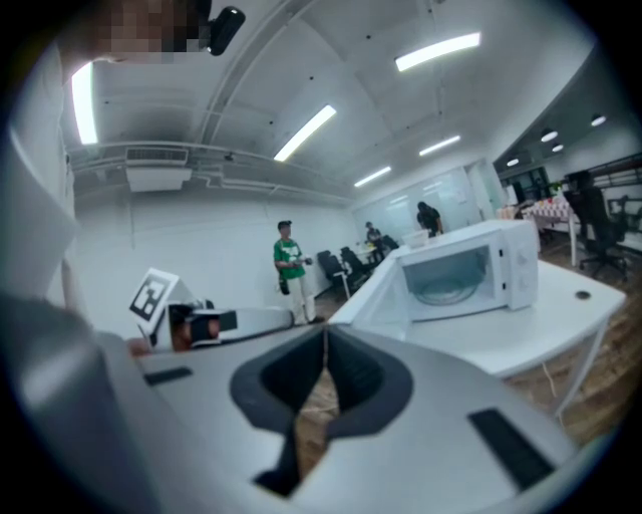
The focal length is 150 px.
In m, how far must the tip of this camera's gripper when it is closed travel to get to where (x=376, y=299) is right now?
0.20

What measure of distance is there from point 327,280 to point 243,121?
161.32 inches

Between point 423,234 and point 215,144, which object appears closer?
point 423,234

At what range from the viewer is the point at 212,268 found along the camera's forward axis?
2313 millimetres

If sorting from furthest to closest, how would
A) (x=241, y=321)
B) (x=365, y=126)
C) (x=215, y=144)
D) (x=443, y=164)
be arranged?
(x=443, y=164)
(x=365, y=126)
(x=215, y=144)
(x=241, y=321)

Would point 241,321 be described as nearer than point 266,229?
Yes

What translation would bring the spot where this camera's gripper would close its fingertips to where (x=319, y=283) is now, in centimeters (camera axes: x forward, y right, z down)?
(387.1, -14.3, 75.9)

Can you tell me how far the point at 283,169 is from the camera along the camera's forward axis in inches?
144.89

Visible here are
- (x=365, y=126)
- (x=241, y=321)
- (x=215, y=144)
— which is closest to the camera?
(x=241, y=321)

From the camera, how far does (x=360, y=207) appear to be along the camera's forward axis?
5.81m

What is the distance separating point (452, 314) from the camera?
38.7 cm

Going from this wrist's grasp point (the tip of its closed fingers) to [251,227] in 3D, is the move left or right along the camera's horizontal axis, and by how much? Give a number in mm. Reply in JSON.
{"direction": "left", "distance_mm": 1573}

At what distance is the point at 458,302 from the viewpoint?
40.1cm

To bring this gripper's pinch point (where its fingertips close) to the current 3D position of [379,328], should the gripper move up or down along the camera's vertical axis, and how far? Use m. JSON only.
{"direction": "down", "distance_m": 0.091}

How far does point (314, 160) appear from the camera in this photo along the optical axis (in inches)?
160.94

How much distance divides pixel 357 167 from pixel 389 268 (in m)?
5.33

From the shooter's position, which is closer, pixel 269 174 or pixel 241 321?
pixel 241 321

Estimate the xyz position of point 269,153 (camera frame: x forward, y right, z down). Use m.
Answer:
(3.082, -1.324, -2.377)

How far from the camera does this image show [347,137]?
3431 millimetres

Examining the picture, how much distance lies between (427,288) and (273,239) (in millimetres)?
3232

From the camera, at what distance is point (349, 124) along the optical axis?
298.8 centimetres

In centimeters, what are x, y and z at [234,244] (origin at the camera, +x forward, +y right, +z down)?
(268.5, -177.3, -17.1)

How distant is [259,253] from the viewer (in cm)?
302.2

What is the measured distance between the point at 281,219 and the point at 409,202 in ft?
14.02

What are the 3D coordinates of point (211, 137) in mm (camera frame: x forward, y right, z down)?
(1818, -1939, -1978)

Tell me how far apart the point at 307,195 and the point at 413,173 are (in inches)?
146.61

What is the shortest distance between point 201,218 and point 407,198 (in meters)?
5.86
